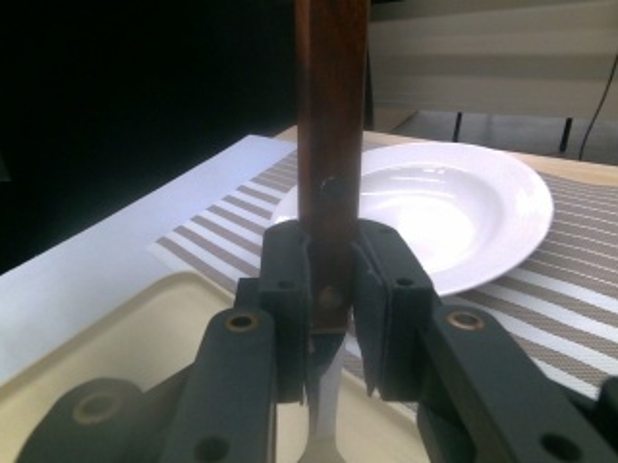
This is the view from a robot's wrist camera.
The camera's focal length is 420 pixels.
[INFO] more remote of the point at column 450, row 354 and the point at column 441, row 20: The point at column 441, row 20.
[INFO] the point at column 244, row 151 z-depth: 0.589 m.
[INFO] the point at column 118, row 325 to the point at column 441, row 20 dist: 1.451 m.
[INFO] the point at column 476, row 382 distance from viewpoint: 0.055 m.
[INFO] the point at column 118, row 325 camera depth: 0.338 m.
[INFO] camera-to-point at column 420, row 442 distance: 0.211 m.
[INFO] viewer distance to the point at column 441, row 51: 1.462 m.
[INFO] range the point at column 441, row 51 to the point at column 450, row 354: 1.600 m.
